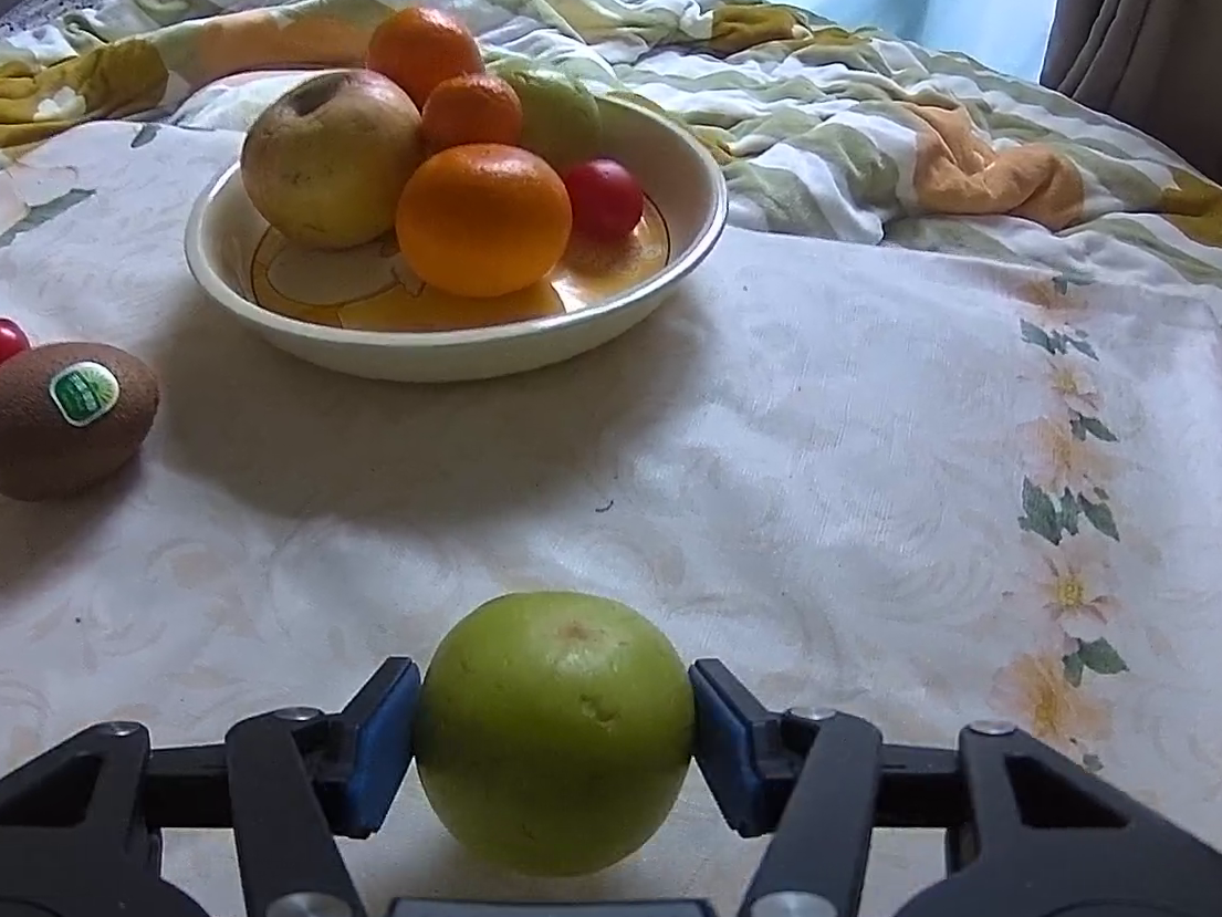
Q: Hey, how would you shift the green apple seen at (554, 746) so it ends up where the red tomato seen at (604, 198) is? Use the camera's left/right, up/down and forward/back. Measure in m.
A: right 0.020, then up 0.140, then forward 0.178
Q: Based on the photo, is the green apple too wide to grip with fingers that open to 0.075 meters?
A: no
